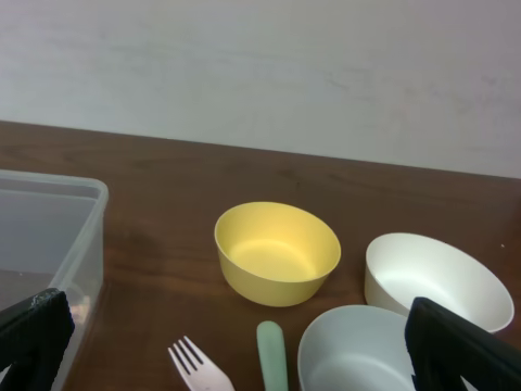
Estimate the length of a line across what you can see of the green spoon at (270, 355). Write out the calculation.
True size ≈ 2.1 cm
Edges: (259, 357), (285, 354)
Apparent size = √((285 - 259)² + (357 - 354)²) = 26 px
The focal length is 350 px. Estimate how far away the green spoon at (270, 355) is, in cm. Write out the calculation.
Depth = focal length · true size / apparent size = 350 · 2.1 / 26 = 28.3 cm
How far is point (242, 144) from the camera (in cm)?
61.1
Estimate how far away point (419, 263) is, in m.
0.363
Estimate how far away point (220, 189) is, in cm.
48.9
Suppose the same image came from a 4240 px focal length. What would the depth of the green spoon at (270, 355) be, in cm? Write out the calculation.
Depth = focal length · true size / apparent size = 4240 · 2.1 / 26 = 342.5 cm
